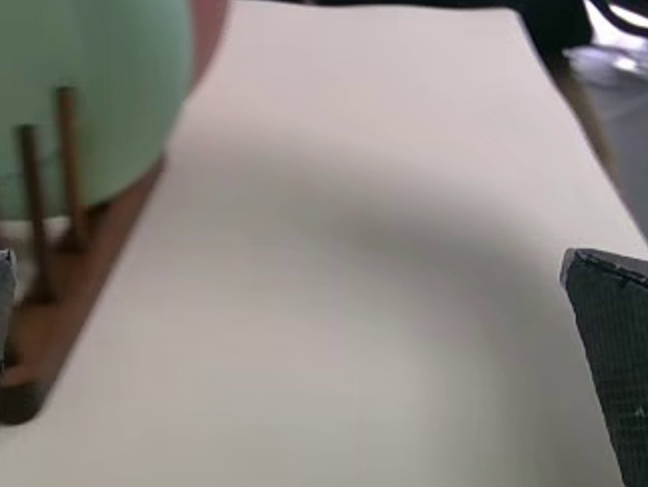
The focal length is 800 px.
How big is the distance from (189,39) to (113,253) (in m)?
0.106

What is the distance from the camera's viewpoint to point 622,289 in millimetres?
93

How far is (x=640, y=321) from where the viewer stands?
9.0 cm

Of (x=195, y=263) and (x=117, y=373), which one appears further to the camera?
(x=195, y=263)

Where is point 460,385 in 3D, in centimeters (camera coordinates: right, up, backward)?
(5.2, -5.5, -31.9)

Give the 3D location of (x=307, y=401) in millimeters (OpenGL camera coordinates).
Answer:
(-7, -60, -303)

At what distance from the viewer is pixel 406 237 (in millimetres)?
405

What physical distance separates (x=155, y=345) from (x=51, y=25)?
0.134 meters

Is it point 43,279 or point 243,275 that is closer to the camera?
point 43,279

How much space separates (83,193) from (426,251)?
6.57 inches

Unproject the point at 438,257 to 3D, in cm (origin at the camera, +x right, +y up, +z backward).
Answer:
(5.4, -0.7, -39.2)

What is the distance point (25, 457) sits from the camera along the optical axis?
0.878ft

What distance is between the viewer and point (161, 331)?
330mm

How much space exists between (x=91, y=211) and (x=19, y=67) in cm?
8.8

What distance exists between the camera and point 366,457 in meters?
0.284

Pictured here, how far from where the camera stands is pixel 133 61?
299mm

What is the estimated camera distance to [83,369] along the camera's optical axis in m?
0.306

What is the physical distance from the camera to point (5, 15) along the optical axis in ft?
0.939

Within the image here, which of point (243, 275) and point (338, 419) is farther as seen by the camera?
point (243, 275)

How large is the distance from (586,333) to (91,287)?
256 millimetres

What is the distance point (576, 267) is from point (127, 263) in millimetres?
290
